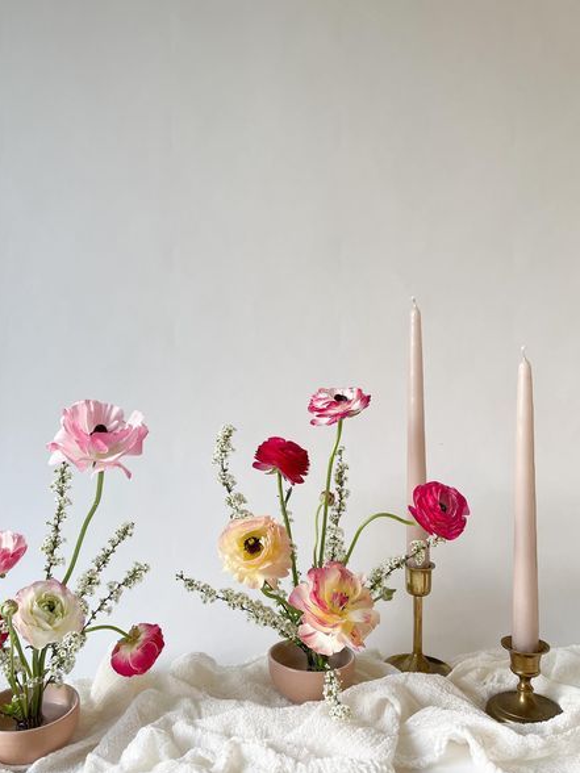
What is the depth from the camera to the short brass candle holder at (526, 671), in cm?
76.0
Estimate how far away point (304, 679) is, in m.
0.773
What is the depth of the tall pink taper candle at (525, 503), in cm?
74.3
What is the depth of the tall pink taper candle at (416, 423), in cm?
83.3
